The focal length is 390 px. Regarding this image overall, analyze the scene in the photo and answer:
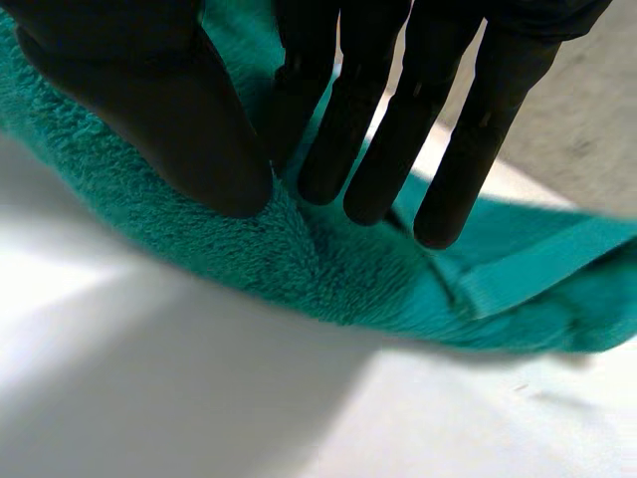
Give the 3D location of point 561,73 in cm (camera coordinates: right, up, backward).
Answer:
(35.2, 23.2, -55.3)

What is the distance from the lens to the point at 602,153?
55.6 centimetres

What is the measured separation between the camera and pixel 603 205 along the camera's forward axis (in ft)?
1.880

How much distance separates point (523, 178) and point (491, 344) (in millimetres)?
495

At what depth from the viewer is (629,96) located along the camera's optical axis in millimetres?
523

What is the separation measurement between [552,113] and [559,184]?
0.353 ft

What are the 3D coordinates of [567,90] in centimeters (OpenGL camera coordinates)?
(36.1, 20.8, -55.5)

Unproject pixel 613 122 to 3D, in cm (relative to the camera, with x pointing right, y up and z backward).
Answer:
(41.5, 15.7, -53.9)

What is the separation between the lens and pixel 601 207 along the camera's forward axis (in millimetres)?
575

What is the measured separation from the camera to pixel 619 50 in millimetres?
515

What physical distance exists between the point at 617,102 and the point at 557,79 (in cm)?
8.2

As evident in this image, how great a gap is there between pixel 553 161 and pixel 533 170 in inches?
1.15

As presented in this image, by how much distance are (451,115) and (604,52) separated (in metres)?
0.211

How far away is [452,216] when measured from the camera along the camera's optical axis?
0.129 meters

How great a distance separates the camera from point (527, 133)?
1.958 feet

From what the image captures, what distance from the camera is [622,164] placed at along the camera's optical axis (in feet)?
1.801

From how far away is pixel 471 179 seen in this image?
128 mm
